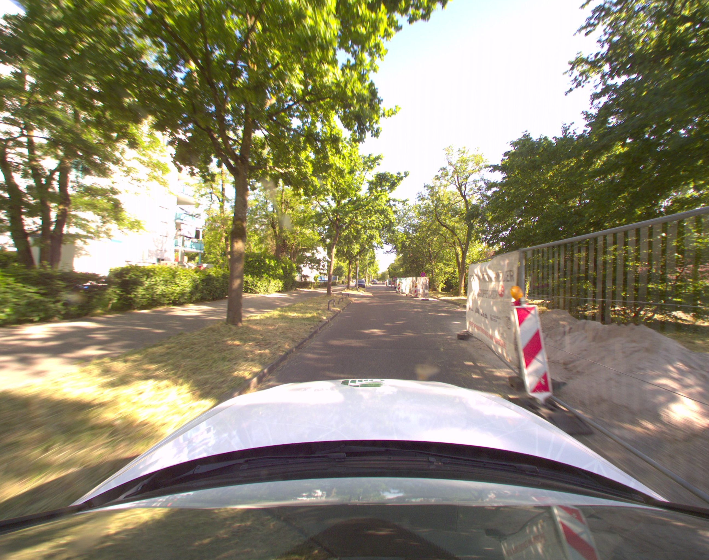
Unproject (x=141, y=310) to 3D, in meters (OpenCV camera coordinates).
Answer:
(-7.82, 1.13, 9.52)

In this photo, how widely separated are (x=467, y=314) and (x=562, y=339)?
79.4 inches

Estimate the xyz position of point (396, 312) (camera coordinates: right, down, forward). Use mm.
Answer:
(1798, 1612, 12870)

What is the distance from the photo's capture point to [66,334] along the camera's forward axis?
5.54 meters

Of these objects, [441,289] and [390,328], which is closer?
[390,328]

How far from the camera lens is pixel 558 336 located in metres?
5.74

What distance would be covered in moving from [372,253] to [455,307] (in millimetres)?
30445

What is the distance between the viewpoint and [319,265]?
120ft

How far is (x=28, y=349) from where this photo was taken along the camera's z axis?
455 centimetres

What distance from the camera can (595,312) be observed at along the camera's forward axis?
10.4m

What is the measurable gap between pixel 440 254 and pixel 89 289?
118ft

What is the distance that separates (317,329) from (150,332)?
4026 millimetres

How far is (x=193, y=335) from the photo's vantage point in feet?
19.0

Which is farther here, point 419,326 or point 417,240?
point 417,240

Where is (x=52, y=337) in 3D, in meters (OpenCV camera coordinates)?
(-6.13, 1.16, 5.31)

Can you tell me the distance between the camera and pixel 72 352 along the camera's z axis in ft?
15.0

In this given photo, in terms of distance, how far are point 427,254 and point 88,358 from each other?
41.3m

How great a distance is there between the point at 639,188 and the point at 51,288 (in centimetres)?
1656

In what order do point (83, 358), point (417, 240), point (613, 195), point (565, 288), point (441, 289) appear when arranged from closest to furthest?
1. point (83, 358)
2. point (613, 195)
3. point (565, 288)
4. point (417, 240)
5. point (441, 289)

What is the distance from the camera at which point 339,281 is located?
62.0 m

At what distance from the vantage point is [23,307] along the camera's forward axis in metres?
6.14

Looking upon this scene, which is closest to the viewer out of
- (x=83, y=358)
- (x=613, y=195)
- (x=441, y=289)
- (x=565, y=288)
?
(x=83, y=358)

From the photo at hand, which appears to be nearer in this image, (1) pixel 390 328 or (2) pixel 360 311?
(1) pixel 390 328
